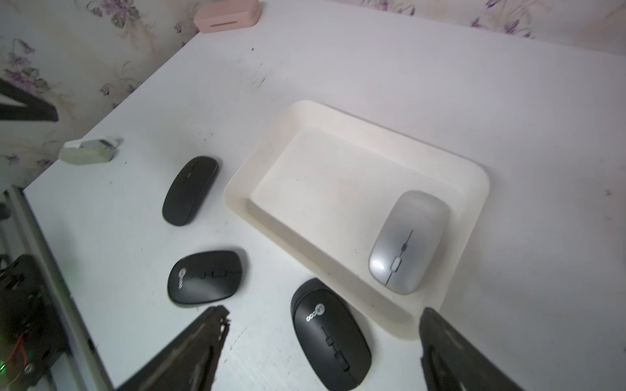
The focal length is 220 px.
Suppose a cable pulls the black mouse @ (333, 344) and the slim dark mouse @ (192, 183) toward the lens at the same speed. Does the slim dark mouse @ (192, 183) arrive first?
no
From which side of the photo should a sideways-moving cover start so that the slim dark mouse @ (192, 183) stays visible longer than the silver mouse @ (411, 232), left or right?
right
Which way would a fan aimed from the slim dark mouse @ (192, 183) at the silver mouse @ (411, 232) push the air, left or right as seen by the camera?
right
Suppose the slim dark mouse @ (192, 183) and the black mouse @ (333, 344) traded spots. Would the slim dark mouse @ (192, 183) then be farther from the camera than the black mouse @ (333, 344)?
no
